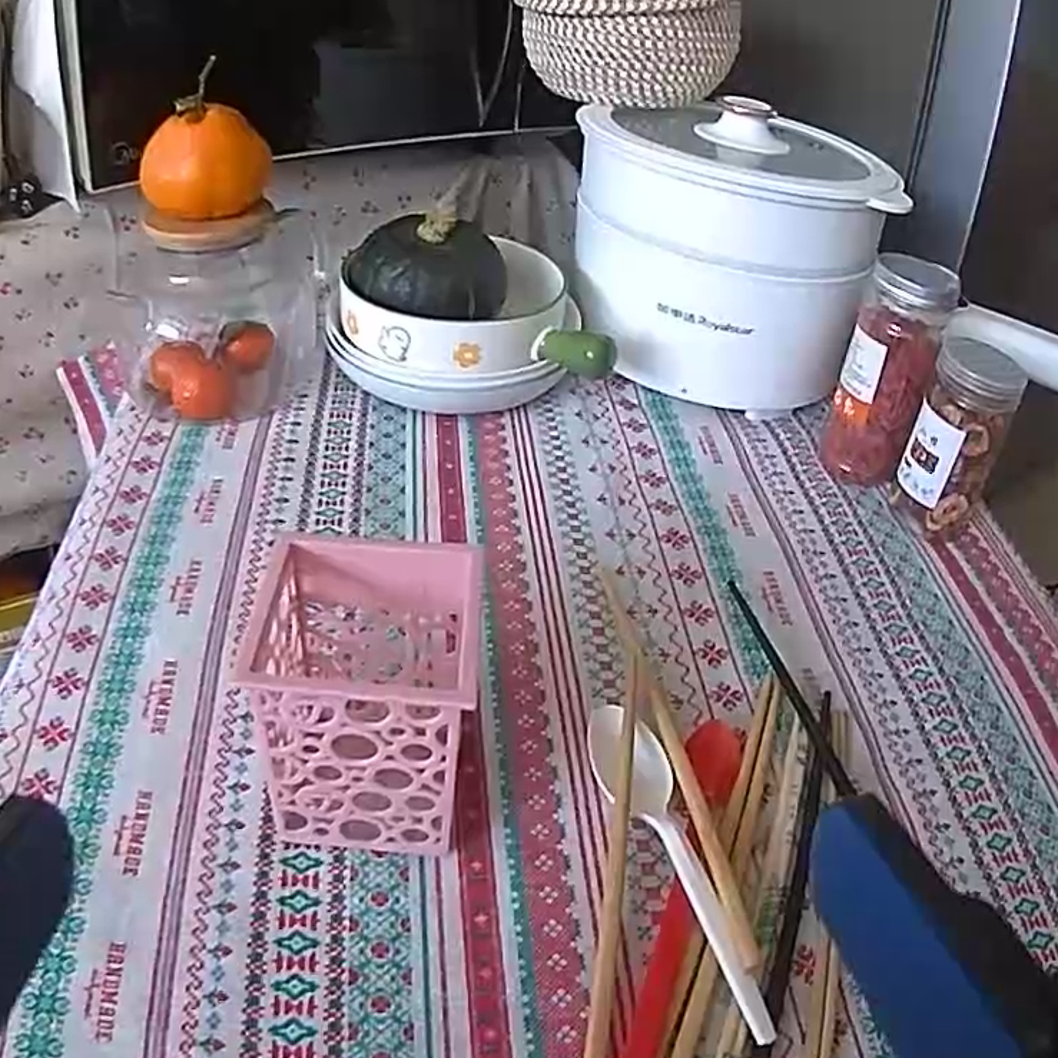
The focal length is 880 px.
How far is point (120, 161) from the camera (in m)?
0.558
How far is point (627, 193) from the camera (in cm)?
52.1
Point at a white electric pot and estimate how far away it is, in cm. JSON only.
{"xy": [728, 232], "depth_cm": 49.1}
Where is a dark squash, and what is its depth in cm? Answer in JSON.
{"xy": [433, 265], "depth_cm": 52.3}
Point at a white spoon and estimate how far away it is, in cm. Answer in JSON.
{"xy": [647, 789], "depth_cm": 35.3}
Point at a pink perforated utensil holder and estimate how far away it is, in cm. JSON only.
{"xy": [337, 743], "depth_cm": 29.1}
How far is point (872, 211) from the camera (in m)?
0.481
